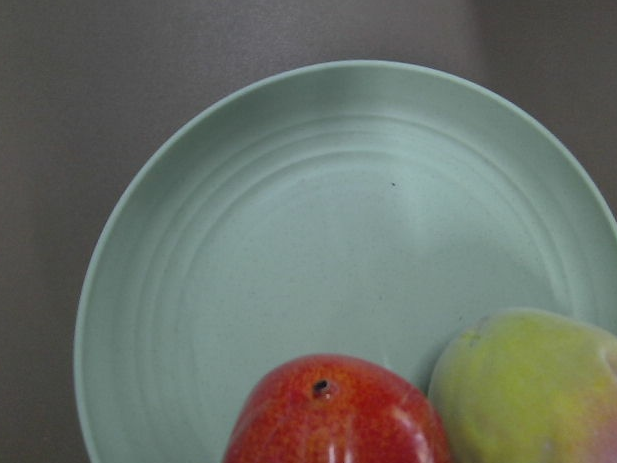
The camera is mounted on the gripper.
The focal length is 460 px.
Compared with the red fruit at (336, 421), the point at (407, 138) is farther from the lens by 7 centimeters.
